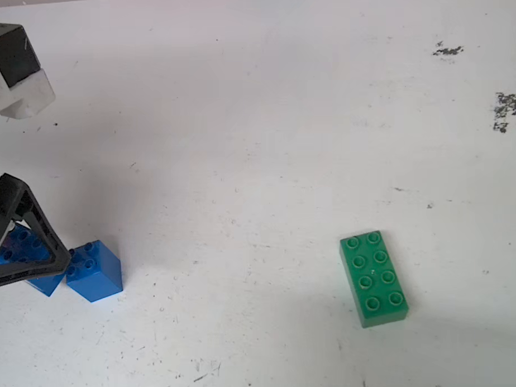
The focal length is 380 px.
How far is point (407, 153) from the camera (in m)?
0.346
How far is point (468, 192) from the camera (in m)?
0.315
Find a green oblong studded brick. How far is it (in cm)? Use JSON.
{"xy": [382, 306], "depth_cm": 26.8}
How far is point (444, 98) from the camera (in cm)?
36.6
